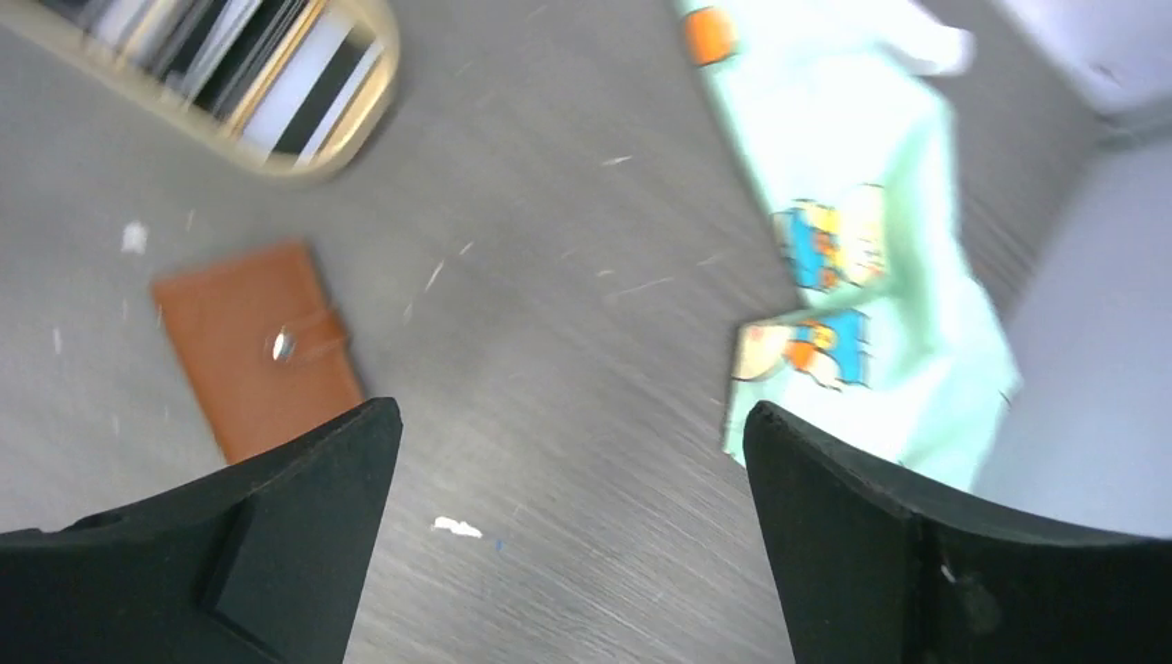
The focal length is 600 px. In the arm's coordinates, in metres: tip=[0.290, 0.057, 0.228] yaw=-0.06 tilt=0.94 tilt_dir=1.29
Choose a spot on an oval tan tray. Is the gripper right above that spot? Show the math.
Oval tan tray: at (136, 82)
Spot straight below the gripper: (466, 382)
Error right in the image ≈ -0.164 m
Error up in the image ≈ 0.147 m
Image right, in the arm's axes = (cos(yaw), sin(yaw)) = (cos(-0.06), sin(-0.06)) = (0.998, -0.060)
Image up, in the arm's axes = (-sin(yaw), cos(yaw)) = (0.060, 0.998)
Move = error right × image right + error up × image up = -0.164 × (0.998, -0.060) + 0.147 × (0.060, 0.998) = (-0.155, 0.157) m
Target = tip + move = (0.290, 0.057) + (-0.155, 0.157) = (0.135, 0.214) m
Distance to move = √((-0.155)² + 0.157²) = 0.221 m
Lined up (within 0.02 m)? 0.221 ≥ 0.02, so no
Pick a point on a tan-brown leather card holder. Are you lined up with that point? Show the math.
Tan-brown leather card holder: at (250, 317)
Spot straight below the gripper: (466, 382)
Error right in the image ≈ -0.114 m
Error up in the image ≈ 0.035 m
Image right, in the arm's axes = (cos(yaw), sin(yaw)) = (cos(-0.06), sin(-0.06)) = (0.998, -0.060)
Image up, in the arm's axes = (-sin(yaw), cos(yaw)) = (0.060, 0.998)
Move = error right × image right + error up × image up = -0.114 × (0.998, -0.060) + 0.035 × (0.060, 0.998) = (-0.112, 0.042) m
Target = tip + move = (0.290, 0.057) + (-0.112, 0.042) = (0.178, 0.099) m
Distance to move = √((-0.112)² + 0.042²) = 0.120 m
Lined up (within 0.02 m)? 0.120 ≥ 0.02, so no
